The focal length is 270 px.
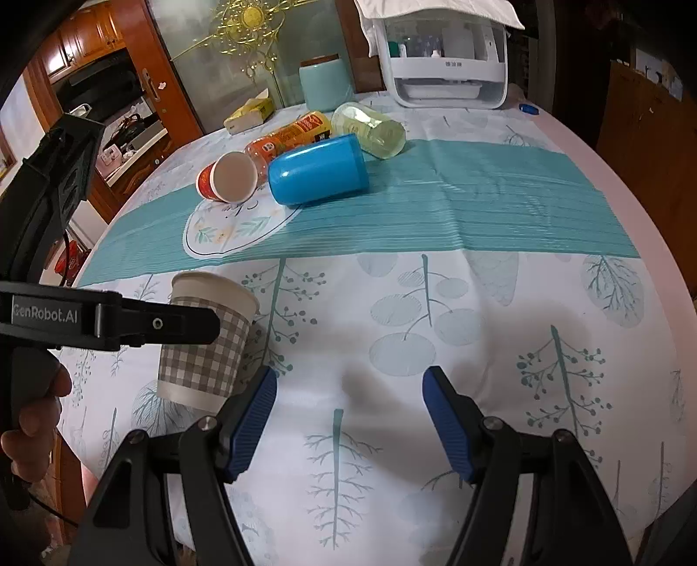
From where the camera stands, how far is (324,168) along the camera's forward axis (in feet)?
0.786

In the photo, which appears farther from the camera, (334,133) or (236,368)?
(334,133)

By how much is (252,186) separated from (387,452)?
343mm

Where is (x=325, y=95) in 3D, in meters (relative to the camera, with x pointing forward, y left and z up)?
(0.442, 0.051, 0.433)

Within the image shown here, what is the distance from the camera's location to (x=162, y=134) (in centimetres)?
119.6

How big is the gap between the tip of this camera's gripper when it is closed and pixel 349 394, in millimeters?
42

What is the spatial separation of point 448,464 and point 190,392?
6.20 inches

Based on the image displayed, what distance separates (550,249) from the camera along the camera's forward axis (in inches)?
7.52

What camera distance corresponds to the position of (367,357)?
0.176 metres

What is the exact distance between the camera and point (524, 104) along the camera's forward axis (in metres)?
0.390

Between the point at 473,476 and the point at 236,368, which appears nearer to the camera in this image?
the point at 473,476

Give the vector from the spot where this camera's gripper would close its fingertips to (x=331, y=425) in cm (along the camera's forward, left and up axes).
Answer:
(2.5, 1.2, -4.2)

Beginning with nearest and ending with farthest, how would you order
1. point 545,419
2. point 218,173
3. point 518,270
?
point 545,419 < point 518,270 < point 218,173

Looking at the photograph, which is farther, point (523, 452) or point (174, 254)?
point (174, 254)

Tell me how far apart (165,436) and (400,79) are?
57.1 centimetres

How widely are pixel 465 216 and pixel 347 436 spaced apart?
214mm

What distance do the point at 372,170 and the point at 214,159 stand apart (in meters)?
0.385

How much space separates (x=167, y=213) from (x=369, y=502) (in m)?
0.501

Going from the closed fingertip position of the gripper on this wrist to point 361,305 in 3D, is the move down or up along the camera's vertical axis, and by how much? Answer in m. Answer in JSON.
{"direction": "up", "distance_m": 0.032}

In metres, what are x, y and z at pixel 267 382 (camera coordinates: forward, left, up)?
(0.108, 0.035, -0.036)

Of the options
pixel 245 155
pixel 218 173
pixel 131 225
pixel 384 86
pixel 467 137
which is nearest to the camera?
pixel 218 173

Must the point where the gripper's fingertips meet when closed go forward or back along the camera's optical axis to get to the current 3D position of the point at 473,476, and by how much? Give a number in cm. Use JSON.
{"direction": "back", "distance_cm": 6.9}

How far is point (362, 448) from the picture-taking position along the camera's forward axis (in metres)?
0.143

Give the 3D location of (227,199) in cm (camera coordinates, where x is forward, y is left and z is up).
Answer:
(29.5, 15.4, 12.7)

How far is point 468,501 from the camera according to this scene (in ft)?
0.361

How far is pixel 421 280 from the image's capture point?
20.0 cm

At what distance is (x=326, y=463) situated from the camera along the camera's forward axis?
0.463 ft
